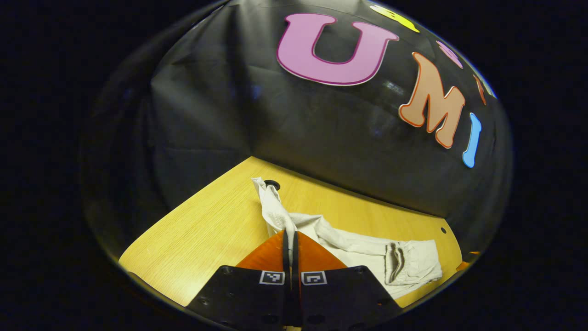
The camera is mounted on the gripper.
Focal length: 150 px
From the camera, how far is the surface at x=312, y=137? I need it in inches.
roughly 16.3 inches
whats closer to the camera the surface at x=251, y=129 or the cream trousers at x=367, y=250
the cream trousers at x=367, y=250
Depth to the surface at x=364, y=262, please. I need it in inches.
roughly 8.8 inches
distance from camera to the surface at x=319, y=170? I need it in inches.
roughly 18.7 inches
